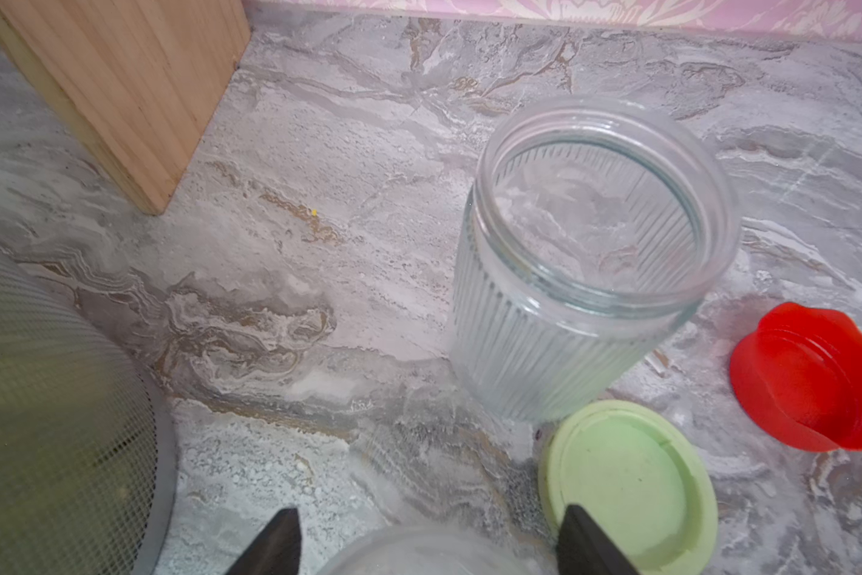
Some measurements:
With y measured upward from the image's bottom edge, which of the tall jar or the red lid at (814, 377) comes first when sorting by y descending?
[A] the red lid
[B] the tall jar
Answer:
B
Asked to hand over the left-hand one of the two as seen in the picture, which would you give, the red lid at (814, 377) or the tall jar?
[A] the tall jar
[B] the red lid
Answer:
A
Which fits the blank to make this false, closer to or farther from: 'the red lid at (814, 377) is ___ the camera than the tall jar'?
[A] farther from
[B] closer to
Answer:
B
After swapping the red lid at (814, 377) with the pale green lid at (620, 463), is the red lid at (814, 377) on the right or left side of the pale green lid at (620, 463), as seen by the camera?
[A] right
[B] left
Answer:
B
